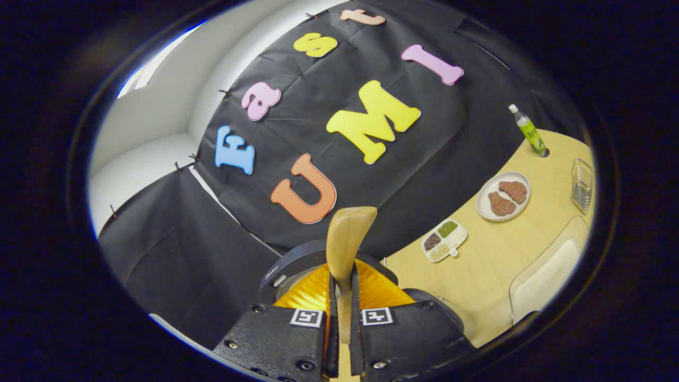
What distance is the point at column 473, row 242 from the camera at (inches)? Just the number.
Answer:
15.4
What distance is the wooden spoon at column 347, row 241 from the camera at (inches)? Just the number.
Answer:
4.2
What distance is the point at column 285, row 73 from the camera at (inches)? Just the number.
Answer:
24.9
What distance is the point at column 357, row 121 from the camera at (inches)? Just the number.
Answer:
26.4
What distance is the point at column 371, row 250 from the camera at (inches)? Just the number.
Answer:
30.8
